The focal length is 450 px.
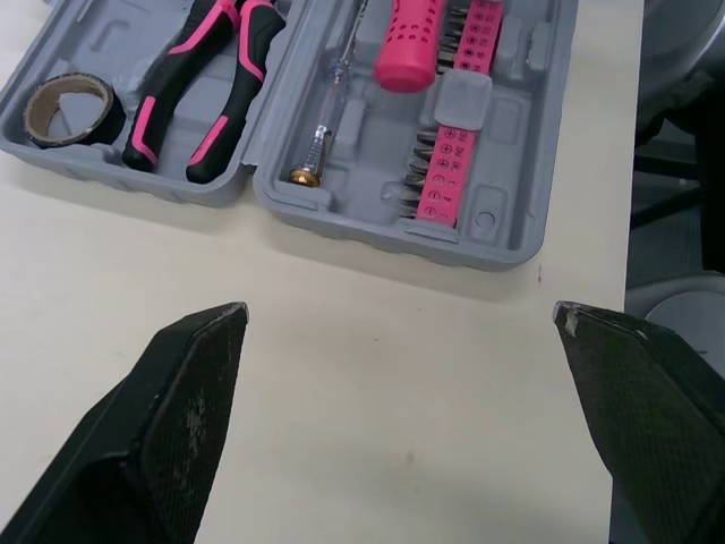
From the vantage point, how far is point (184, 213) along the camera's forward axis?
0.20 metres

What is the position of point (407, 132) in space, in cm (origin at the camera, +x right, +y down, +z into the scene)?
(1.9, -6.2, 20.0)

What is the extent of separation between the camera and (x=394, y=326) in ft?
0.59

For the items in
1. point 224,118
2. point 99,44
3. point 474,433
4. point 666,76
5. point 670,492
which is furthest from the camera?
point 666,76

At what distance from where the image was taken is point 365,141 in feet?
0.66

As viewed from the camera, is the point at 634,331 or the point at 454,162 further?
the point at 454,162

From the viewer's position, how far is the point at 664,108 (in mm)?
338

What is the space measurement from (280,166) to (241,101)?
0.126 feet

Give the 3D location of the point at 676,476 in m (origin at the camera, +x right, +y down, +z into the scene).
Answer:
(0.045, 0.030, 0.063)

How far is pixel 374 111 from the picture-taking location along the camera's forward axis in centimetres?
20.4

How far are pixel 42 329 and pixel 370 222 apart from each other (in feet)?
0.47

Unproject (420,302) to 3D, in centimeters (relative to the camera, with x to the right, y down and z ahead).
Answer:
(2.3, 1.3, 18.4)

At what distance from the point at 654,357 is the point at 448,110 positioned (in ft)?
0.49

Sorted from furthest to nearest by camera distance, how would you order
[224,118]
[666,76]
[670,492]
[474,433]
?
[666,76] → [224,118] → [474,433] → [670,492]

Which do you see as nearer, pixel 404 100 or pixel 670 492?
pixel 670 492

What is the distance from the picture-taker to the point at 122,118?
20.5cm

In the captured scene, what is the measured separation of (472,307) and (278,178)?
0.10 m

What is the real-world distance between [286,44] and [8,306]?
0.17 meters

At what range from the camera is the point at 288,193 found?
0.594ft

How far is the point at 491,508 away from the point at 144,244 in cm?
17.6

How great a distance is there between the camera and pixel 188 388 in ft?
0.22

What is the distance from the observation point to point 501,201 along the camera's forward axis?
0.19 meters

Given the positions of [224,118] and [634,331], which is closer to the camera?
[634,331]
